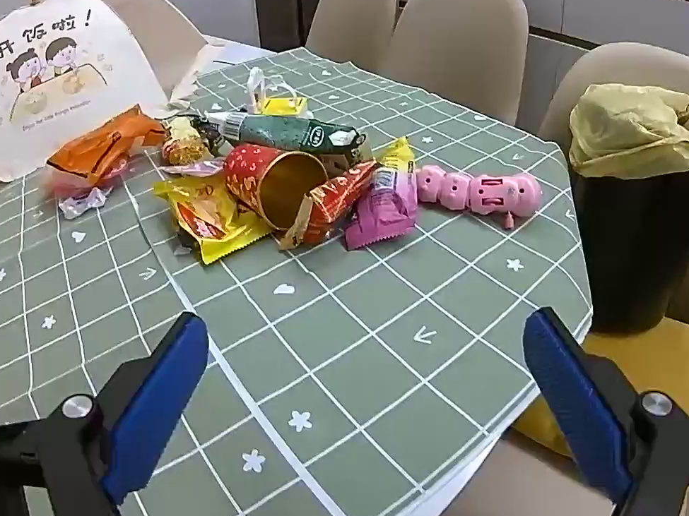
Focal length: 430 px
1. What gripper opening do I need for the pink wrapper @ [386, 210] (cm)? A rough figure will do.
5 cm
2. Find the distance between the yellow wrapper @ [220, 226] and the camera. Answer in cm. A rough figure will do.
37 cm
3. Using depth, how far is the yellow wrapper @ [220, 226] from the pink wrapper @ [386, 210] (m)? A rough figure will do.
0.15 m
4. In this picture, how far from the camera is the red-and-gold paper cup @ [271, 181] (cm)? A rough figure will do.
34 cm
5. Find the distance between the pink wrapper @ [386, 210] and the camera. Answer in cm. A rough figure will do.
34 cm
